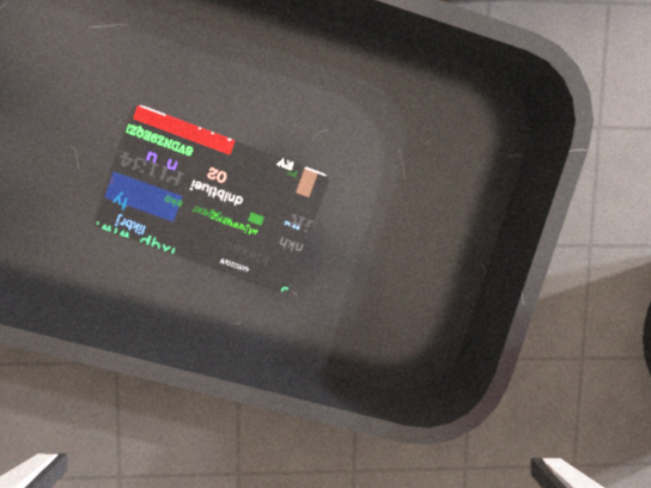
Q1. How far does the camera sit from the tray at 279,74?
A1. About 8.2 inches

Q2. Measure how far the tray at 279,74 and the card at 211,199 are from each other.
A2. About 2.3 inches

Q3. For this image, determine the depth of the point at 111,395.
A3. About 8.7 inches

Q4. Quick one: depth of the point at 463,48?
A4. About 7.8 inches

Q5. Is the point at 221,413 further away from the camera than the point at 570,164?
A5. Yes

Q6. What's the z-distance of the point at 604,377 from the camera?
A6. About 9.6 inches

